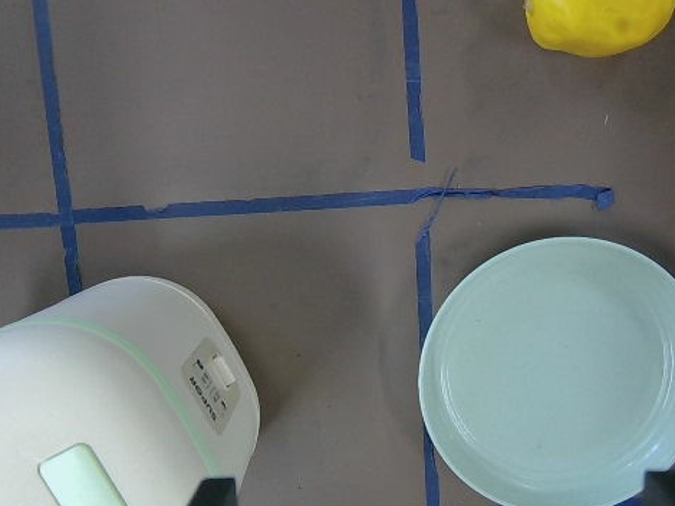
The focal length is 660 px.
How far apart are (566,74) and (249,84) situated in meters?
0.214

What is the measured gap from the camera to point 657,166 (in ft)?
1.444

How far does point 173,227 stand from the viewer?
0.473m

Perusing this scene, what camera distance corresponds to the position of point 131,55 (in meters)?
0.454

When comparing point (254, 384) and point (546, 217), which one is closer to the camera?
point (546, 217)

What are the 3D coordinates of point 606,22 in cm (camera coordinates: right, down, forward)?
(15.8, -13.6, 37.8)

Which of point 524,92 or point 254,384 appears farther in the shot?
point 254,384

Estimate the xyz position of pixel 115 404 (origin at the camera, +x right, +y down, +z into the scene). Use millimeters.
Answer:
(-99, 68, 309)

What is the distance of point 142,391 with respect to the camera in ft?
1.041

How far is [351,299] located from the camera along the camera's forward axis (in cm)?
47.4

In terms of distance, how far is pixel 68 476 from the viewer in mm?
306

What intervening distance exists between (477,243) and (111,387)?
0.259 meters

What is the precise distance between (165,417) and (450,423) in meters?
0.222

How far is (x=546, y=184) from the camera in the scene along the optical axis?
0.449m

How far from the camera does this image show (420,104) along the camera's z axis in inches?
17.53

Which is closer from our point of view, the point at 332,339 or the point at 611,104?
the point at 611,104

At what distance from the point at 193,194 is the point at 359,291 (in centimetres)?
13.3

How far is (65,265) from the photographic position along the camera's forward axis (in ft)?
1.587

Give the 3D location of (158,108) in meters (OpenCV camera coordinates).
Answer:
(-0.120, -0.098, 0.459)

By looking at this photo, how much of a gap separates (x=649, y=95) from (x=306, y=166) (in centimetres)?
23.8

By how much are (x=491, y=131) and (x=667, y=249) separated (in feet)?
0.492
